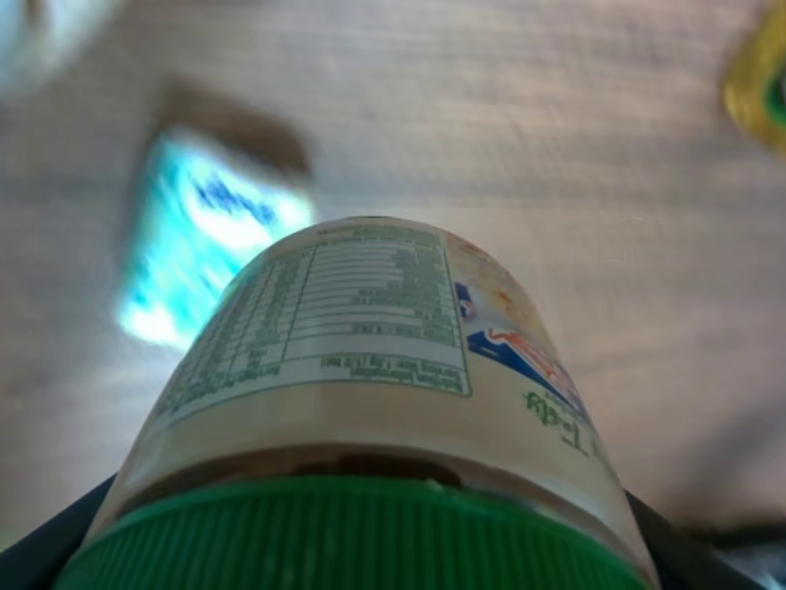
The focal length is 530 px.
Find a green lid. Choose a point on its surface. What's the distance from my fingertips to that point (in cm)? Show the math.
Where the fingertips would meet: pixel (351, 484), depth ~ 9.5 cm
Green lid: pixel (295, 533), depth ~ 5.4 cm
Forward = object depth - fingertip depth = 5.4 - 9.5 = -4.1 cm
Right of the fingertips ~ -0.5 cm
Down from the fingertips ~ -1.0 cm
Total distance = sqrt(forward**2 + right**2 + down**2) = sqrt((-4.1)**2 + (-0.5)**2 + (-1.0)**2) = 4.2 cm
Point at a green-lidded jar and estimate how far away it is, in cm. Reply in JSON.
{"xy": [367, 453], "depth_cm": 6.2}
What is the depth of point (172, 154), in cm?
16.9
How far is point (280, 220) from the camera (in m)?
0.181
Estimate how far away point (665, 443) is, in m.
0.345
